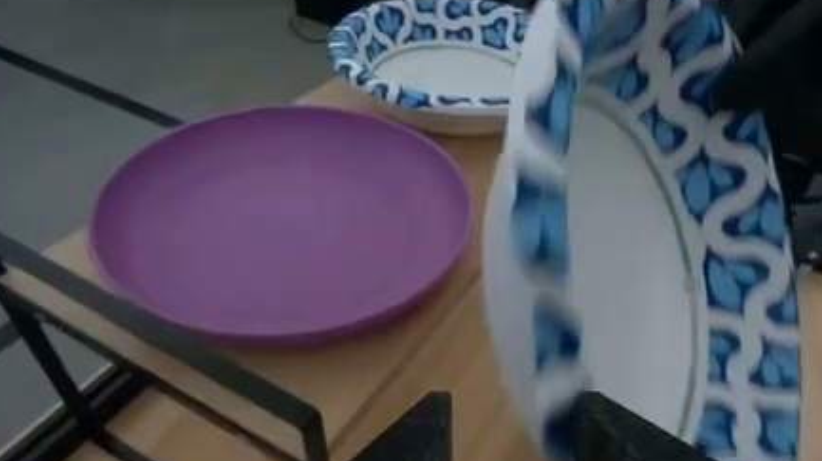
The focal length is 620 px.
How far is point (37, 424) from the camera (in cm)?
39.5
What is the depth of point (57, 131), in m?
2.247
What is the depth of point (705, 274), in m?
0.242
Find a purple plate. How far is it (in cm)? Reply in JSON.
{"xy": [283, 217], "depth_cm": 35.3}
